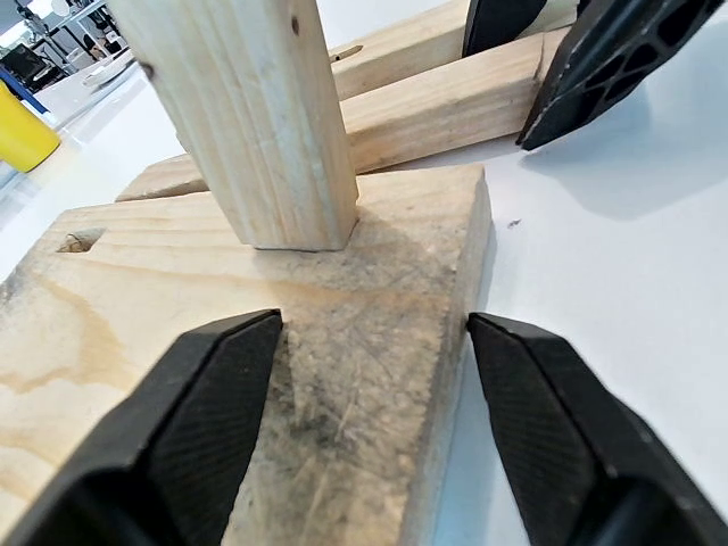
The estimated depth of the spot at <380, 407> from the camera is 8 cm.
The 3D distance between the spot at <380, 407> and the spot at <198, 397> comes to 4 cm.
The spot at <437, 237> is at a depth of 10 cm.
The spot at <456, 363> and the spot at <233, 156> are 8 cm apart.
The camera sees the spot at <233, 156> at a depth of 10 cm.
